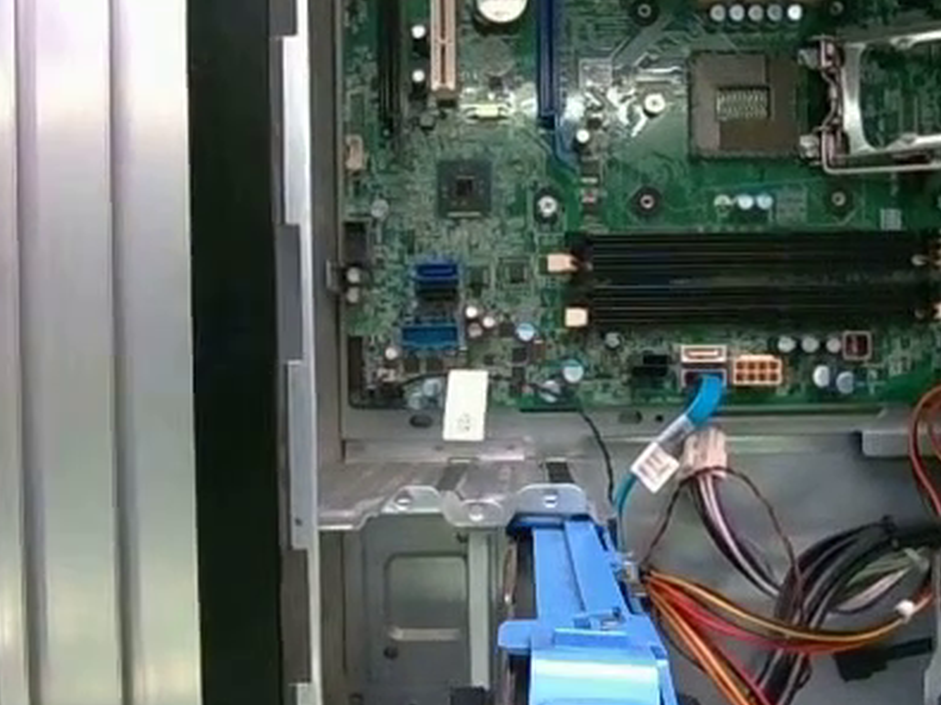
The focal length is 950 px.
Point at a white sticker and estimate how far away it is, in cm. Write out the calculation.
Pixel: (465, 391)
Edges: (463, 438), (468, 369)
Size in the image = sqrt((468 - 463)**2 + (438 - 369)**2) = 69 px
Real size ~ 2.3 cm
Depth = focal length * real size / size in the image = 950 * 2.3 / 69 = 31.7 cm
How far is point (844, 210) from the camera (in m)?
0.366
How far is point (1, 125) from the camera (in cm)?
38.9
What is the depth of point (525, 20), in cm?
36.6
